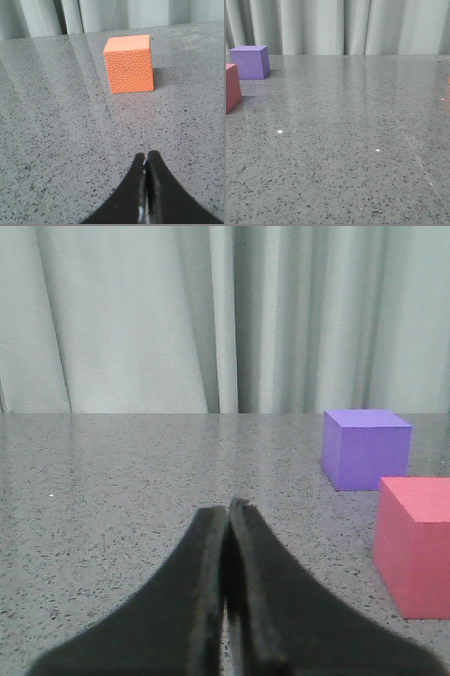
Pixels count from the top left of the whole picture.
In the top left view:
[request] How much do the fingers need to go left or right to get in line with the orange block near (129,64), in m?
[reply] 0.026 m left, more or less.
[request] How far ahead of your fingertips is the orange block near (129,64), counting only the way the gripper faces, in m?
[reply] It's 0.194 m.
